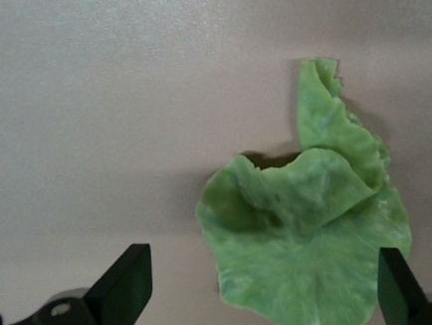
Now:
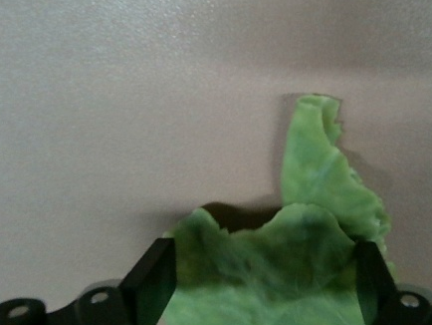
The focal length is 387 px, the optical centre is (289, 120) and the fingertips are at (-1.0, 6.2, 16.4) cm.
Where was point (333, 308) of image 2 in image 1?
[352, 230]
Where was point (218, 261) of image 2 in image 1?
[253, 198]
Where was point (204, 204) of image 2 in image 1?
[237, 154]
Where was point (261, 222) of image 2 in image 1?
[285, 162]
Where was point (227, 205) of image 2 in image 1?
[256, 152]
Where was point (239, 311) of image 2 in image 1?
[273, 238]
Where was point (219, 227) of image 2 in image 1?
[252, 168]
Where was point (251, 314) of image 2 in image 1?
[283, 240]
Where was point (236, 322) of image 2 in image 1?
[271, 248]
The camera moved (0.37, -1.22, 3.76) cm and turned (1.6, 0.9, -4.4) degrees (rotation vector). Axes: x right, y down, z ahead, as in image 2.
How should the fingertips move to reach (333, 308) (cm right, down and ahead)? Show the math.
Same point in image 1: (352, 230)
Lens distortion: small
Without the rotation = (352, 230) rotated by (-1.6, -0.9, 4.4) degrees = (337, 246)
Disparity in y = 246 - 308 = -62 px
Pixels from centre = 246 - 120 = 126 px
Depth = (focal length × move down - pixels from centre × move ahead) / disparity = (387 × (-1.22) - 126 × 3.76) / (-62) = (-472.14 - 473.76) / (-62) = -945.9 / (-62) = 15.3 cm
Right of the camera = (x - centre x) × depth / focal length = (333 - 289) × 15.3 / 387 = 1.7 cm
Down from the camera = (y - centre y) × depth / focal length = (308 - 120) × 15.3 / 387 = 7.4 cm
From the fingertips = (right, down, depth) - fingertips = (1.7, 7.4, 15.3) - (-1.0, 6.2, 16.4) = (2.7, 1.2, -1.1) cm
Between the fingers? maybe
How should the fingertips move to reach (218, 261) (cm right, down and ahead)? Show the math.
Same point in image 1: (253, 198)
Lens distortion: small
Without the rotation = (253, 198) rotated by (-1.6, -0.9, 4.4) degrees = (240, 206)
Disparity in y = 206 - 261 = -55 px
Pixels from centre = 206 - 120 = 86 px
Depth = (focal length × move down - pixels from centre × move ahead) / disparity = (387 × (-1.22) - 86 × 3.76) / (-55) = (-472.14 - 323.36) / (-55) = -795.5 / (-55) = 14.5 cm
Right of the camera = (x - centre x) × depth / focal length = (218 - 289) × 14.5 / 387 = -2.7 cm
Down from the camera = (y - centre y) × depth / focal length = (261 - 120) × 14.5 / 387 = 5.3 cm
From the fingertips = (right, down, depth) - fingertips = (-2.7, 5.3, 14.5) - (-1.0, 6.2, 16.4) = (-1.7, -0.9, -1.9) cm
Between the fingers? maybe
